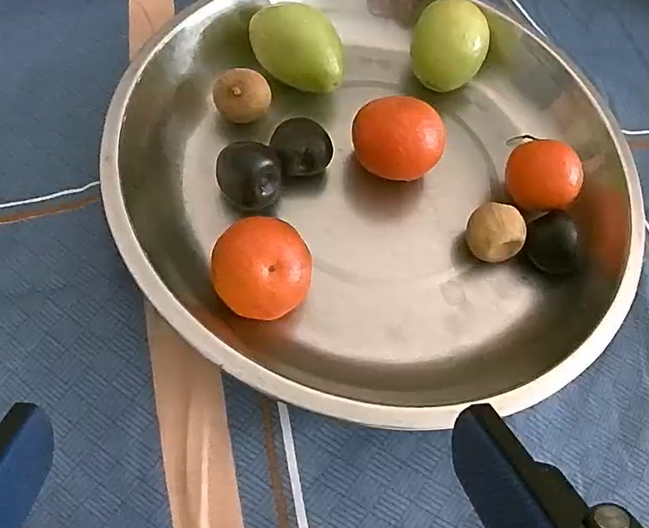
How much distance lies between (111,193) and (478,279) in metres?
0.146

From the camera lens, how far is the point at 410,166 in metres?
0.203

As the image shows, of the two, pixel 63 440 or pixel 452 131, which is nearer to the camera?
pixel 63 440

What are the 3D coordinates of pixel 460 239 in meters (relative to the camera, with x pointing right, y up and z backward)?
(0.058, 0.010, -0.217)

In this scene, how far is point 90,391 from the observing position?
17.2 cm

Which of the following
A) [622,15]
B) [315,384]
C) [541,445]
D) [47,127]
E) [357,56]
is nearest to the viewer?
[315,384]

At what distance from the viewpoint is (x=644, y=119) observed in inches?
10.48

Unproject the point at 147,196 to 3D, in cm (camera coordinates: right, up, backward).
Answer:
(-6.6, 2.6, -18.9)

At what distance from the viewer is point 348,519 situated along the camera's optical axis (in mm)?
164

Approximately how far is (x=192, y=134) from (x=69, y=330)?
99 millimetres

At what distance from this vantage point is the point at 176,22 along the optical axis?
21.4 centimetres

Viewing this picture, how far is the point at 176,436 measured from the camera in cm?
16.9

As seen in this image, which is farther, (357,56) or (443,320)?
(357,56)

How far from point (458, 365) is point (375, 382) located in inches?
1.35

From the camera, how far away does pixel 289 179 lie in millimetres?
220

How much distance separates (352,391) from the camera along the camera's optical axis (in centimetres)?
16.3

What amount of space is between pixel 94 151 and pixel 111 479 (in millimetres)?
140

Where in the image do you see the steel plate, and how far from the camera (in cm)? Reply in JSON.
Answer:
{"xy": [605, 188], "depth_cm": 21.2}
